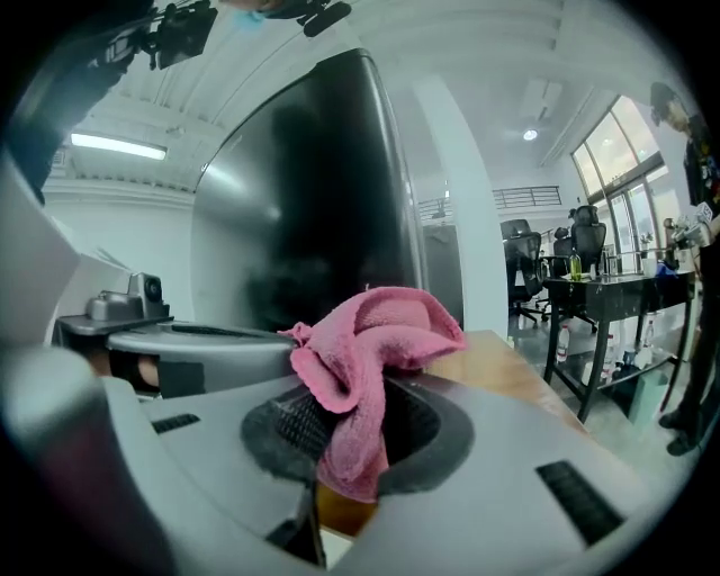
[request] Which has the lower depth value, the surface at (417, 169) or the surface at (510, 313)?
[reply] surface at (510, 313)
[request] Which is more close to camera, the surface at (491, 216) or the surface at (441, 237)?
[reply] surface at (491, 216)
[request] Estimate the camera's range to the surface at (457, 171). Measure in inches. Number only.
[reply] 28.9
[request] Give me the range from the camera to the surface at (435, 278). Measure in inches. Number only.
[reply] 48.6
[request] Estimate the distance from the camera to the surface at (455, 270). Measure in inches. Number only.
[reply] 45.6
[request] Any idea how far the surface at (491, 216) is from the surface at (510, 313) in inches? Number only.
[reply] 62.7
